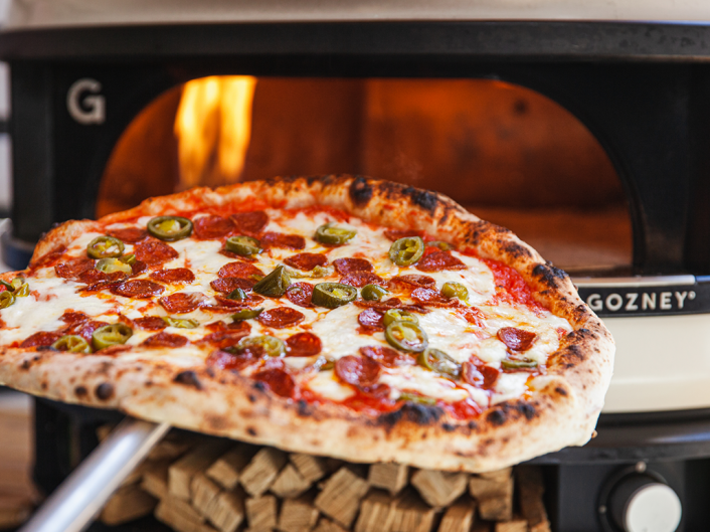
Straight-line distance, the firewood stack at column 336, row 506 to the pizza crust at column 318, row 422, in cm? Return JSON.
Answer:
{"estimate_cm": 23.9}
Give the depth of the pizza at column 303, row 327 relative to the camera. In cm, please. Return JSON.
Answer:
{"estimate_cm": 61.3}
